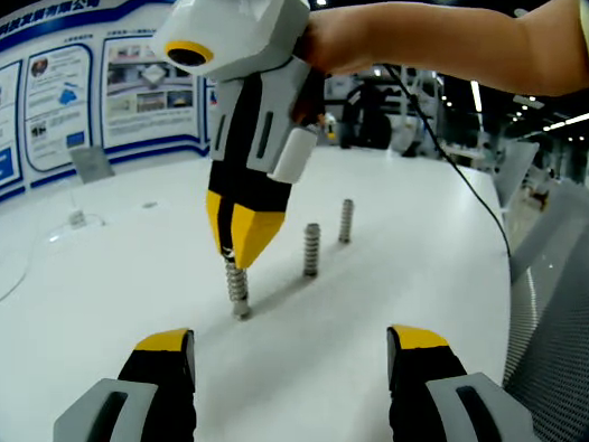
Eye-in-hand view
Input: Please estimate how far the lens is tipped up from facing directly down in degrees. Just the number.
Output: 67
